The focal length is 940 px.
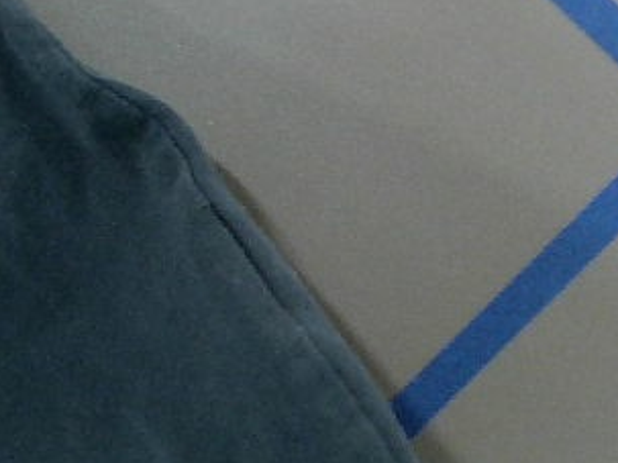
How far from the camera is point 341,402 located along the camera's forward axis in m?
0.207

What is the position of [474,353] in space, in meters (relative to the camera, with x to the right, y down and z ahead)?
(0.040, 0.030, 0.227)

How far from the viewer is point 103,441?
0.226m

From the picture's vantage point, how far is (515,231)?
0.225 metres

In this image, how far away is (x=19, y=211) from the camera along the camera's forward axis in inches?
9.18

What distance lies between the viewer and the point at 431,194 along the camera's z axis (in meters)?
0.228

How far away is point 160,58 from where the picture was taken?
24.0cm

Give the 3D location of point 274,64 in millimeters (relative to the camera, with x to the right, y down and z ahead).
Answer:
(-9, -42, 235)

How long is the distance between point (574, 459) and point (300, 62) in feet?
0.383

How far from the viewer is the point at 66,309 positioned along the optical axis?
231mm

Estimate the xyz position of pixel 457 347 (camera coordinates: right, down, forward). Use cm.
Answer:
(3.6, 2.8, 22.7)

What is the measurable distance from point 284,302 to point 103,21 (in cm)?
8.7

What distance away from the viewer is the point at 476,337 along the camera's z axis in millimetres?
227

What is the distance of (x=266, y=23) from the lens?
23.5cm

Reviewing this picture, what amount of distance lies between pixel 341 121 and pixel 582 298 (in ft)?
0.237

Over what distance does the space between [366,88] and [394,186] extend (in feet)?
0.083

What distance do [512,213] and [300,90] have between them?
0.198ft

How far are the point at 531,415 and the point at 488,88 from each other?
0.079 m
